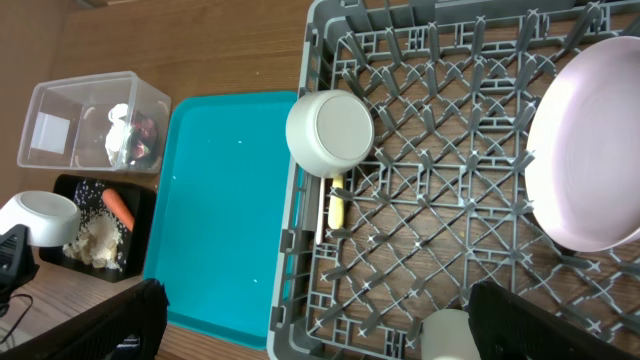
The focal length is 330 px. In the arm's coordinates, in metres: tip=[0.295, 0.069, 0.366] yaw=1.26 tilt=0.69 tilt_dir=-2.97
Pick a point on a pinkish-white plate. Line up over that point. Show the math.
Pinkish-white plate: pixel (583, 143)
Spot straight below the gripper: (416, 249)
Gap right in the picture ≈ 0.165 m
Gap up in the picture ≈ 0.104 m
Picture right, in the arm's axes = (cos(yaw), sin(yaw)) = (cos(1.26), sin(1.26)) = (0.306, 0.952)
Picture up, in the arm's axes = (-sin(yaw), cos(yaw)) = (-0.952, 0.306)
Move = gap right × picture right + gap up × picture up = 0.165 × (0.306, 0.952) + 0.104 × (-0.952, 0.306) = (-0.049, 0.189) m
Goal = tip + move = (0.295, 0.069) + (-0.049, 0.189) = (0.246, 0.258) m
Distance to move = √((-0.049)² + 0.189²) = 0.195 m
Already lined up (within 0.02 m)? 0.195 ≥ 0.02, so no
